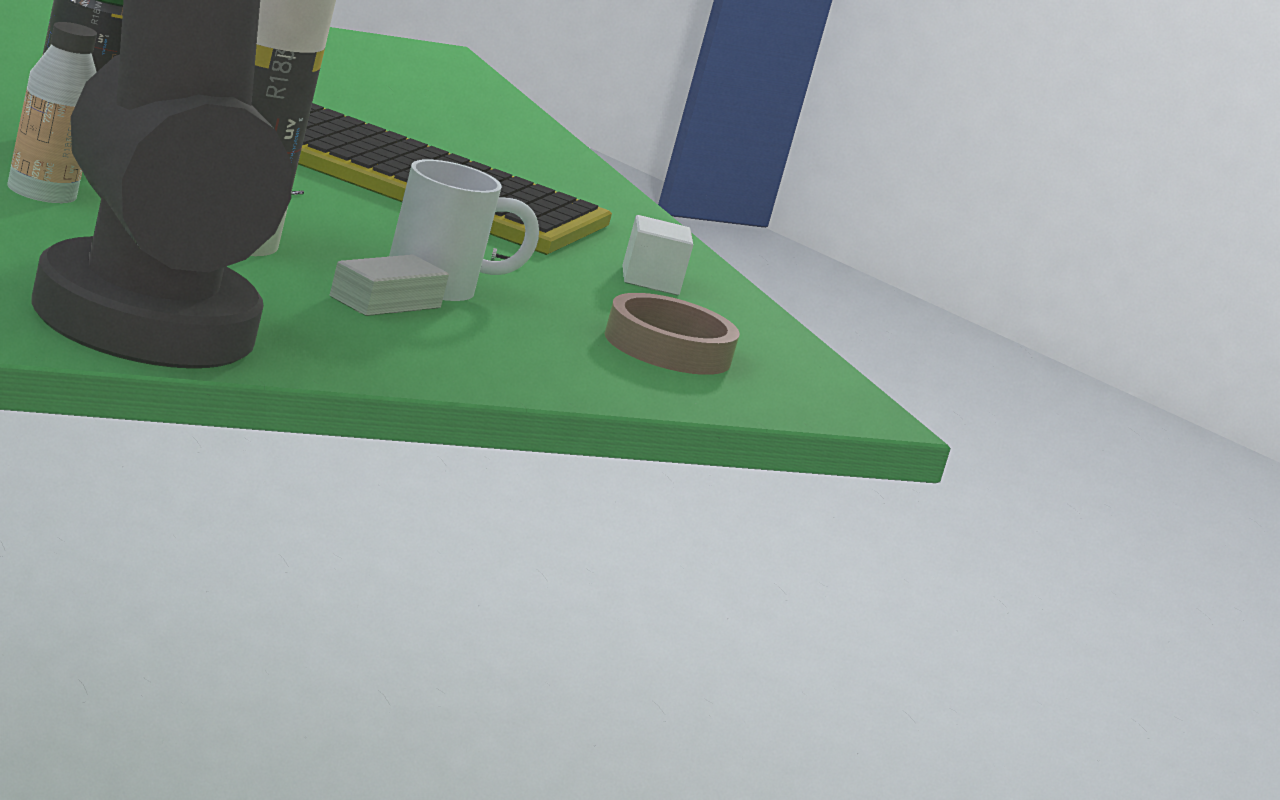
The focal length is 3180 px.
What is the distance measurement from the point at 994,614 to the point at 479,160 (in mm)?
1704

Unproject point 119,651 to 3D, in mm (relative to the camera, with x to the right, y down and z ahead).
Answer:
(-550, 266, 3365)

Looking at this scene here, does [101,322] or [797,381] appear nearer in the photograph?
[101,322]

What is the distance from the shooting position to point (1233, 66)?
5.087 m

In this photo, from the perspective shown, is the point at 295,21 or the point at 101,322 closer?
the point at 101,322

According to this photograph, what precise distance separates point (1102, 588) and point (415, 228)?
2286 millimetres

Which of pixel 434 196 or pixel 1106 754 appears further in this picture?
pixel 1106 754

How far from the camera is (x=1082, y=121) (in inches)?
207.01

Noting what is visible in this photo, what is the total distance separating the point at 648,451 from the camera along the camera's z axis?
6.970 ft

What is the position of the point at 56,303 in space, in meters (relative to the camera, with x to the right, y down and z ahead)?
(-0.361, -0.060, 1.971)

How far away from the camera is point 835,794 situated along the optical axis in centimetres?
349.4

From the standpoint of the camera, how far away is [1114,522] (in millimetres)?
4619

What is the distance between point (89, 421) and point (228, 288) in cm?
197.0

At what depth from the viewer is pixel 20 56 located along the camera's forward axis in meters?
2.551

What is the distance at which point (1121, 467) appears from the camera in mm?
4875

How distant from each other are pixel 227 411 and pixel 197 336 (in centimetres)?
5.1

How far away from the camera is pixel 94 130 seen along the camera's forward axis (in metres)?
1.977
